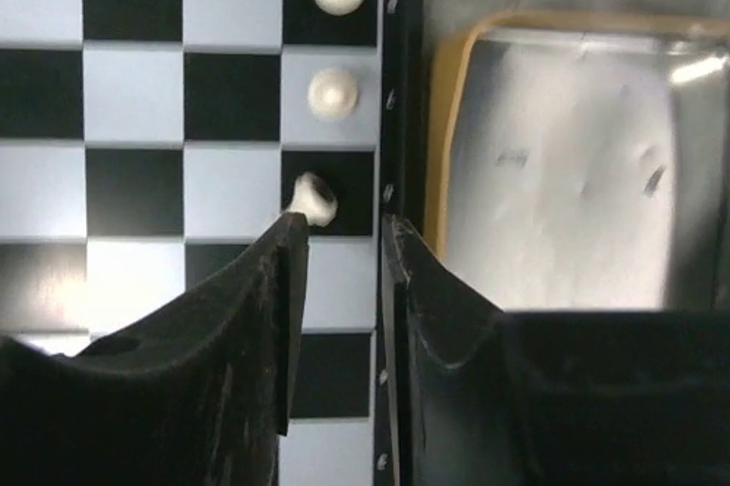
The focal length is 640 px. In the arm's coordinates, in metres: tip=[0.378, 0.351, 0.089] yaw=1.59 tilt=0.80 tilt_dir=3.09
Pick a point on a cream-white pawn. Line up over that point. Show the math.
Cream-white pawn: at (316, 192)
Where the gripper would land: (338, 194)
Gap right in the picture: about -0.007 m
Gap up in the picture: about 0.001 m
Picture right, in the arm's axes = (cos(yaw), sin(yaw)) = (cos(1.59), sin(1.59)) = (-0.019, 1.000)
Picture up, in the arm's axes = (-sin(yaw), cos(yaw)) = (-1.000, -0.019)
Move = gap right * picture right + gap up * picture up = -0.007 * (-0.019, 1.000) + 0.001 * (-1.000, -0.019) = (-0.001, -0.007) m
Target = tip + move = (0.378, 0.351) + (-0.001, -0.007) = (0.377, 0.344) m
Length of the move = sqrt((-0.001)^2 + (-0.007)^2) = 0.007 m
Lined up to begin with (within 0.02 m)? 0.007 < 0.02, so yes
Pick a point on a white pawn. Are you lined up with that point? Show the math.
White pawn: at (332, 92)
Where the gripper would land: (338, 194)
Gap right in the picture: about -0.001 m
Gap up in the picture: about 0.034 m
Picture right, in the arm's axes = (cos(yaw), sin(yaw)) = (cos(1.59), sin(1.59)) = (-0.019, 1.000)
Picture up, in the arm's axes = (-sin(yaw), cos(yaw)) = (-1.000, -0.019)
Move = gap right * picture right + gap up * picture up = -0.001 * (-0.019, 1.000) + 0.034 * (-1.000, -0.019) = (-0.034, -0.002) m
Target = tip + move = (0.378, 0.351) + (-0.034, -0.002) = (0.344, 0.349) m
Length of the move = sqrt((-0.034)^2 + (-0.002)^2) = 0.034 m
Lined up (within 0.02 m)? 0.034 >= 0.02, so no
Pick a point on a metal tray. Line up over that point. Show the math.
Metal tray: at (629, 129)
Where the gripper would land: (338, 194)
Gap right in the picture: about 0.108 m
Gap up in the picture: about 0.021 m
Picture right, in the arm's axes = (cos(yaw), sin(yaw)) = (cos(1.59), sin(1.59)) = (-0.019, 1.000)
Picture up, in the arm's axes = (-sin(yaw), cos(yaw)) = (-1.000, -0.019)
Move = gap right * picture right + gap up * picture up = 0.108 * (-0.019, 1.000) + 0.021 * (-1.000, -0.019) = (-0.023, 0.108) m
Target = tip + move = (0.378, 0.351) + (-0.023, 0.108) = (0.355, 0.459) m
Length of the move = sqrt((-0.023)^2 + 0.108^2) = 0.110 m
Lined up to begin with (within 0.02 m)? 0.110 >= 0.02, so no
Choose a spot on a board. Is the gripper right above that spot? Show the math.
Board: at (31, 133)
Where the gripper would land: (338, 194)
Gap right in the picture: about -0.099 m
Gap up in the picture: about 0.021 m
Picture right, in the arm's axes = (cos(yaw), sin(yaw)) = (cos(1.59), sin(1.59)) = (-0.019, 1.000)
Picture up, in the arm's axes = (-sin(yaw), cos(yaw)) = (-1.000, -0.019)
Move = gap right * picture right + gap up * picture up = -0.099 * (-0.019, 1.000) + 0.021 * (-1.000, -0.019) = (-0.019, -0.099) m
Target = tip + move = (0.378, 0.351) + (-0.019, -0.099) = (0.359, 0.252) m
Length of the move = sqrt((-0.019)^2 + (-0.099)^2) = 0.101 m
Lined up (within 0.02 m)? 0.101 >= 0.02, so no
